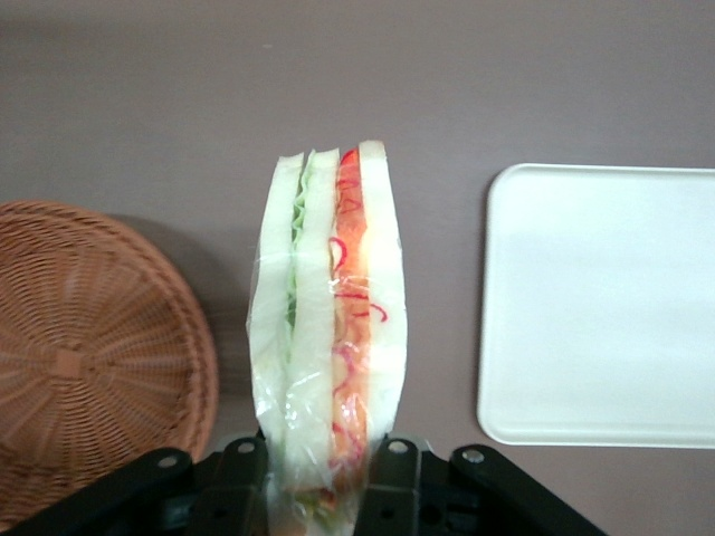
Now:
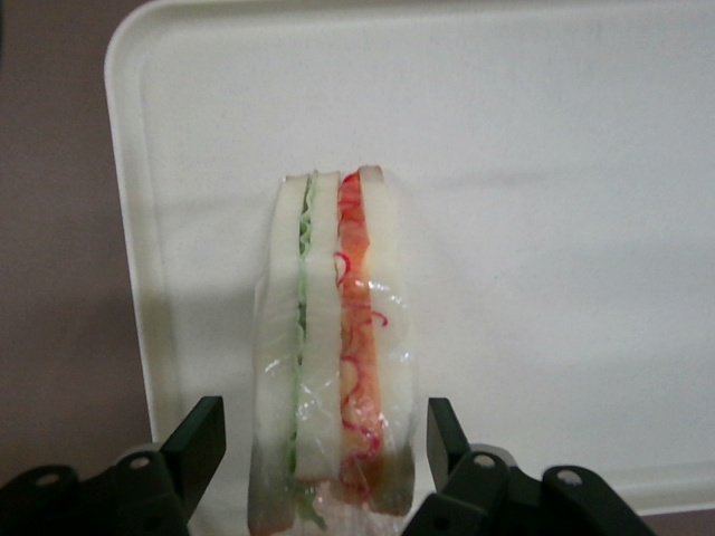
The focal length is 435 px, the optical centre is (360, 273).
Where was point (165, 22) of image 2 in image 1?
[516, 168]
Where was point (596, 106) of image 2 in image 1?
out of view
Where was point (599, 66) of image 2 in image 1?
out of view
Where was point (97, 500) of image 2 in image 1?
on the gripper
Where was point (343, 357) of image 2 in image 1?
moved
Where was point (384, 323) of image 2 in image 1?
moved
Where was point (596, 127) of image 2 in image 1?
out of view
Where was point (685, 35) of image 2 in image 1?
out of view
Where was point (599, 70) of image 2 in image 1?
out of view
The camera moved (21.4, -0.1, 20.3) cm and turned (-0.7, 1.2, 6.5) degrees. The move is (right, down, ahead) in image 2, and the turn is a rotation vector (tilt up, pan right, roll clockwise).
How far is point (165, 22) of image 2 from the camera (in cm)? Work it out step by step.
In image 1: (516, 168)
Lens distortion: small
Without the rotation = (516, 168) rotated by (0.7, -1.2, -6.5) degrees = (493, 147)
Parallax in x = 493 - 165 = 328 px
Pixels from centre = 493 - 360 = 133 px
Depth = (focal length * move right - pixels from centre * move ahead) / parallax = (435 * 21.4 - 133 * 20.3) / 328 = (9309 - 2699.9) / 328 = 6609.1 / 328 = 20.1 cm
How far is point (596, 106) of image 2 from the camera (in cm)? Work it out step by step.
In image 1: out of view, so can't triangulate
Depth ~ 21.2 cm
